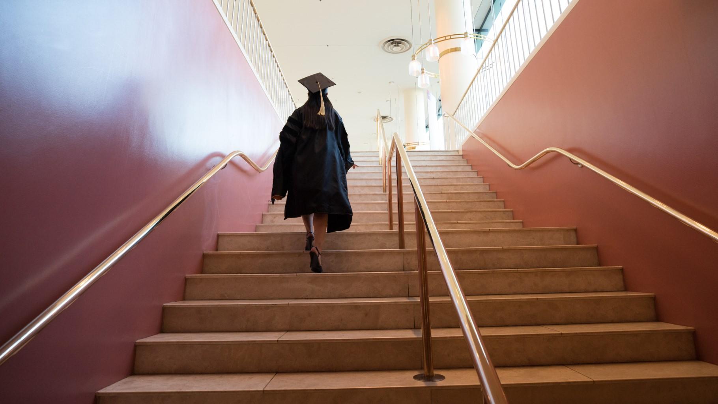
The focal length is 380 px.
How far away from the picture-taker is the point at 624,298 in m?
2.14

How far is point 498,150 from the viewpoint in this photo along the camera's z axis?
4715mm

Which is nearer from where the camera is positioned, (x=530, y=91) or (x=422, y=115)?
(x=530, y=91)

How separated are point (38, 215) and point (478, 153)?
5159mm

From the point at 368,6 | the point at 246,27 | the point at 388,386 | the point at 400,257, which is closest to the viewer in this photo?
the point at 388,386

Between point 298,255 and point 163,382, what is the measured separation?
1168 millimetres

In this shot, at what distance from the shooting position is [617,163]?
8.21 feet

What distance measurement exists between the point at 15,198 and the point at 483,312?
206 cm

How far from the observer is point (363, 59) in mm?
10555

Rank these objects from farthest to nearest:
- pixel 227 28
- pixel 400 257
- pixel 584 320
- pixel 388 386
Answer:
pixel 227 28 > pixel 400 257 > pixel 584 320 > pixel 388 386

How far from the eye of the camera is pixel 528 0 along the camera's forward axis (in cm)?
389

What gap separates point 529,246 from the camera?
2732 millimetres

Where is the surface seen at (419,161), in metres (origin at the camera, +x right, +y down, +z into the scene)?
(0.94, -0.63, 5.98)

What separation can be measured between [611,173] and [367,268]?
176cm

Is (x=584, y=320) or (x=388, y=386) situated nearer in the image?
(x=388, y=386)

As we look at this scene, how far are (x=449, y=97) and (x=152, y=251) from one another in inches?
268

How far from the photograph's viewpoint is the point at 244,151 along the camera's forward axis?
12.0 feet

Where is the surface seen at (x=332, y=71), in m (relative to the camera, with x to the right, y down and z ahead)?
(-0.77, -3.83, 11.25)

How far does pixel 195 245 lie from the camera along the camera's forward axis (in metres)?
2.56

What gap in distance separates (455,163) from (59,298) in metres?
5.53

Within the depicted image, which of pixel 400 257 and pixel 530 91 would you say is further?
pixel 530 91

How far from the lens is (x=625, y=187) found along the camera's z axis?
2143mm

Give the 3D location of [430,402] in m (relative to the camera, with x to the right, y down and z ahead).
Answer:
(0.29, 0.80, 1.53)
